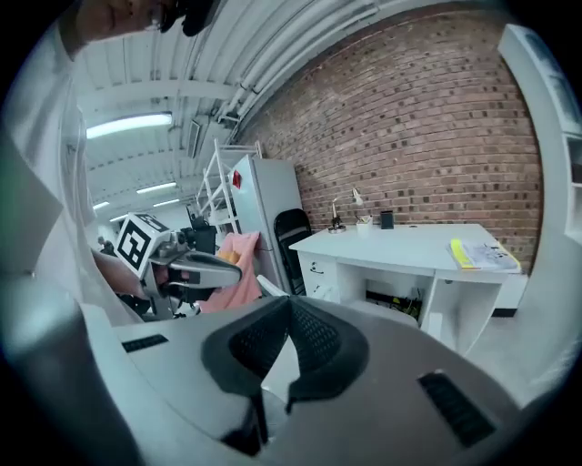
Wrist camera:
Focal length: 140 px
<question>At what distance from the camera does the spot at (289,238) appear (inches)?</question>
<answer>51.4</answer>
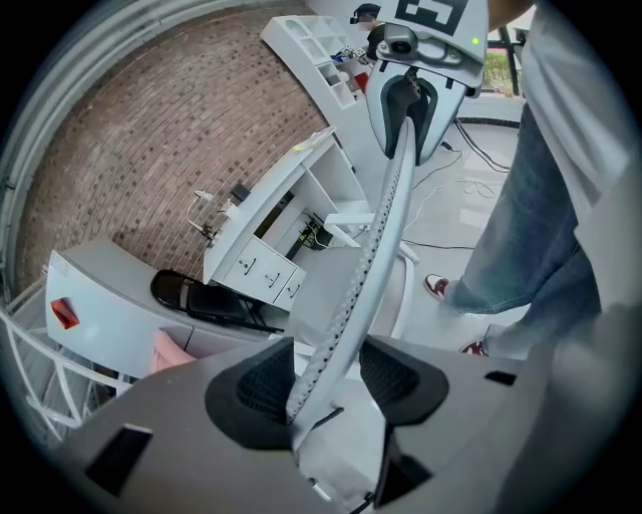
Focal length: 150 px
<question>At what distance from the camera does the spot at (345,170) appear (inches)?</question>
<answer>43.2</answer>
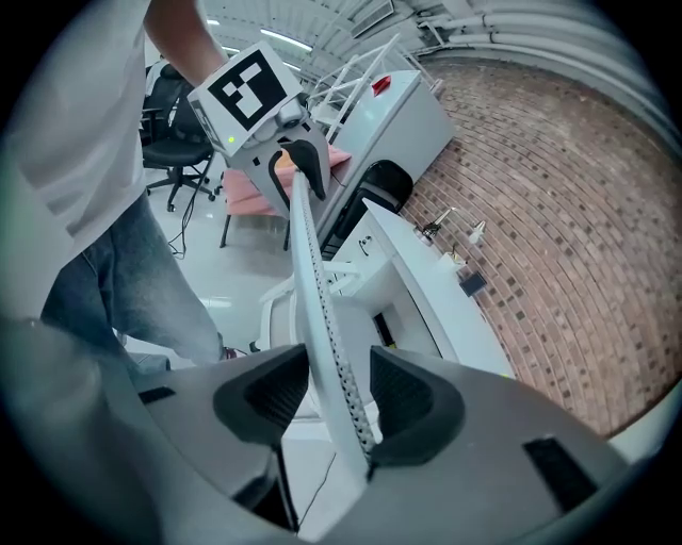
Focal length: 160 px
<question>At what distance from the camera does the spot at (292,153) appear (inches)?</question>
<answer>7.8</answer>
